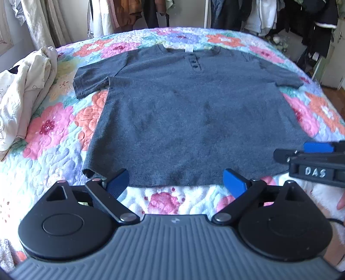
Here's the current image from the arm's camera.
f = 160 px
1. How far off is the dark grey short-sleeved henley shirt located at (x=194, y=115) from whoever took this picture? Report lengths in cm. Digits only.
29.0
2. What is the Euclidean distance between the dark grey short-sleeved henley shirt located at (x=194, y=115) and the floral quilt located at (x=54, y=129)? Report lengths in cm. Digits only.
29.6
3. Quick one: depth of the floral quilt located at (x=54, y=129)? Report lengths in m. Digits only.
0.276
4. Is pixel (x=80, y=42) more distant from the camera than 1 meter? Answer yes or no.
No.
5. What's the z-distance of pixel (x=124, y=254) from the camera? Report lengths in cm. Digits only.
4.0
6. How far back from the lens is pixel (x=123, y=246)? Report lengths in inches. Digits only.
1.7
